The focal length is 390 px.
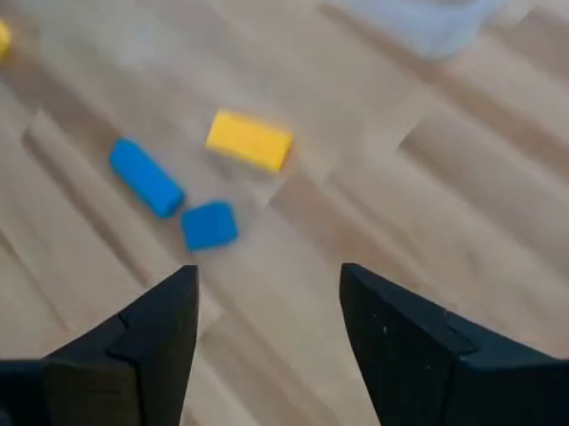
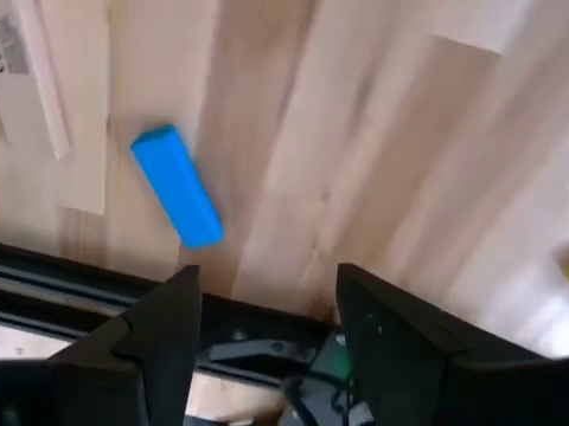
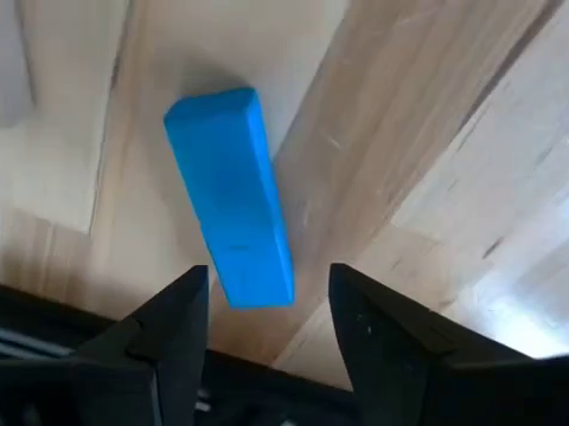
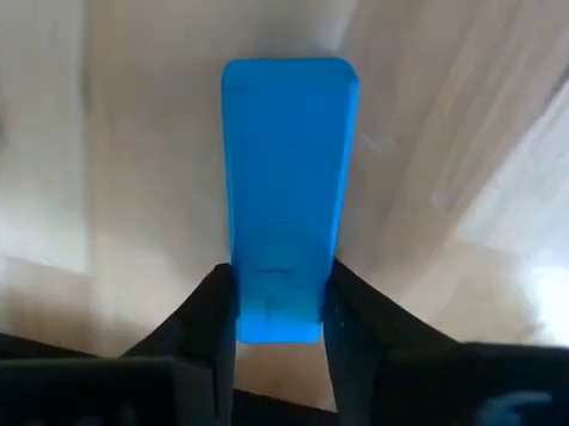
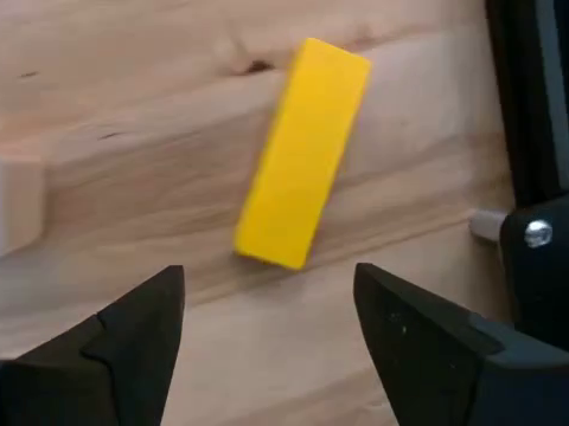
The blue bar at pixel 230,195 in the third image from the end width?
It measures about 2.6 cm.
